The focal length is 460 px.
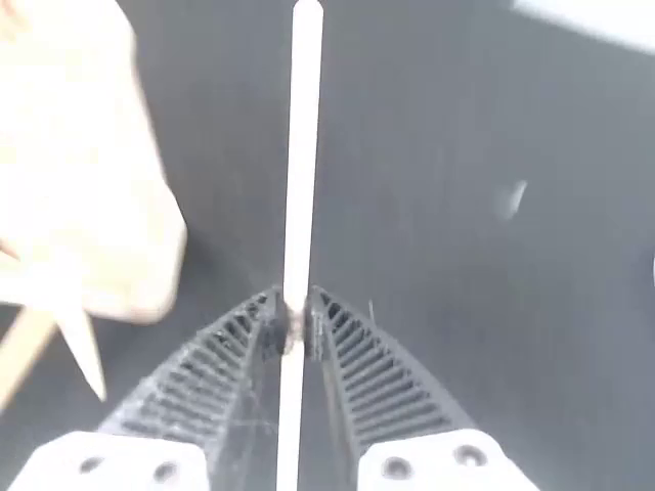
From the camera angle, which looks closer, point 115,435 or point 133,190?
point 115,435

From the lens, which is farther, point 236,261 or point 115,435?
point 236,261

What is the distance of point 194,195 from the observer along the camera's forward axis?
0.952 ft

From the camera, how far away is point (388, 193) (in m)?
0.31

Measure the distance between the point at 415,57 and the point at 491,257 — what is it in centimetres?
15.3

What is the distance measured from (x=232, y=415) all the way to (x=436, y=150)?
0.27 meters

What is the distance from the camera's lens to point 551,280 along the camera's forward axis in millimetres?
308

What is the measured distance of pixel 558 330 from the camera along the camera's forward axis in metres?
0.30

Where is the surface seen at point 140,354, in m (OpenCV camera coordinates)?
(-0.102, 0.065, 0.264)

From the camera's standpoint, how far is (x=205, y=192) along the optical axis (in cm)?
29.2

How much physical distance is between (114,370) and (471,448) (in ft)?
0.76

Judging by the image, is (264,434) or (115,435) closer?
(115,435)

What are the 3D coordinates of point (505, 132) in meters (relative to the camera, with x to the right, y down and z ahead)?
(0.130, -0.076, 0.331)

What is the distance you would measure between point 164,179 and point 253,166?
5.6cm

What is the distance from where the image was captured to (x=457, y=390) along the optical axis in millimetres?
284

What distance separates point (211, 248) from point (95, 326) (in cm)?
7.8

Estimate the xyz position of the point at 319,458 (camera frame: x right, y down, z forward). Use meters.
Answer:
(-0.001, 0.123, 0.261)

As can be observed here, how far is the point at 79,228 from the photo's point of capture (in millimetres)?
270

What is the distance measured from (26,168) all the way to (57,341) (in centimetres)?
9.8

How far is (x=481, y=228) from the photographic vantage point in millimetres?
311

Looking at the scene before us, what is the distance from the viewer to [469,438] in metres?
0.08

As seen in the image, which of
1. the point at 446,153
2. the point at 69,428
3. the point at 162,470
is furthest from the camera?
the point at 446,153

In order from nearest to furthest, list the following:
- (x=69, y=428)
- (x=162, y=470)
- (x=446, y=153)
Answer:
(x=162, y=470) < (x=69, y=428) < (x=446, y=153)
